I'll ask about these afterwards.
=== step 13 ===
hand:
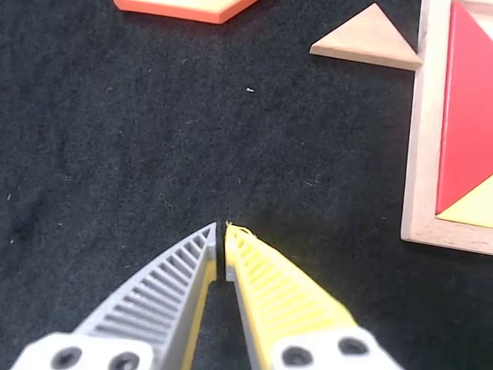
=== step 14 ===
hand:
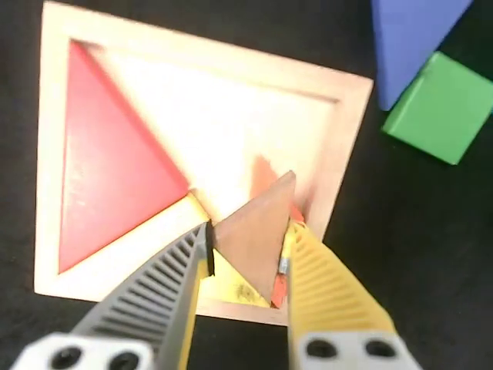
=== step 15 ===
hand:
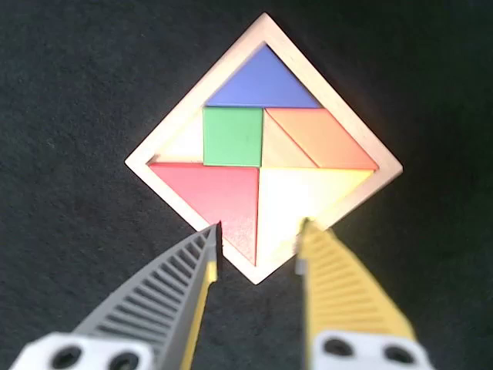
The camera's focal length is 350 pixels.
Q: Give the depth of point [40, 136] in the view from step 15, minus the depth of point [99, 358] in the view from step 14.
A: 6.0 inches
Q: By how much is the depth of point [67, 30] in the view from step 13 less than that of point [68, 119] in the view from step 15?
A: 2.0 inches
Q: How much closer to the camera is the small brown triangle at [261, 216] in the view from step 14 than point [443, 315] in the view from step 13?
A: 0.8 inches
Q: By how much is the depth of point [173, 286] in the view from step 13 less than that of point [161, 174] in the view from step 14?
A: 1.7 inches
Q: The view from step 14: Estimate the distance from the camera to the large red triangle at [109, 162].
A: ~5.5 inches
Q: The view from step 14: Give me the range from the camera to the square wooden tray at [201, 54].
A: ~5.2 inches
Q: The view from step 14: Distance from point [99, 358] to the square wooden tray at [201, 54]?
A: ~4.1 inches
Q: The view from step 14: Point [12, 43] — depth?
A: ~5.0 inches
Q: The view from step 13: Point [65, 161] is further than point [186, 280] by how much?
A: ~2.1 inches
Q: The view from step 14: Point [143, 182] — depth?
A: ~5.6 inches
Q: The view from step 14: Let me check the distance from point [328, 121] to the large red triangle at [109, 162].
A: ~3.5 inches
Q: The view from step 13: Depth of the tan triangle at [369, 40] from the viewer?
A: ~6.2 inches
